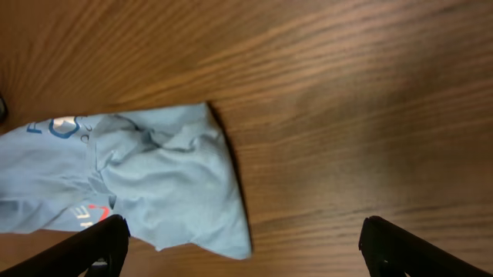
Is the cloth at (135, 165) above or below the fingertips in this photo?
above
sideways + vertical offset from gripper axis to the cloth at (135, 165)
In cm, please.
11.8 centimetres left / 6.8 centimetres down
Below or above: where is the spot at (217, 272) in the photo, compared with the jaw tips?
below
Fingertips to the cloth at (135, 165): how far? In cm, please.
21.0 centimetres
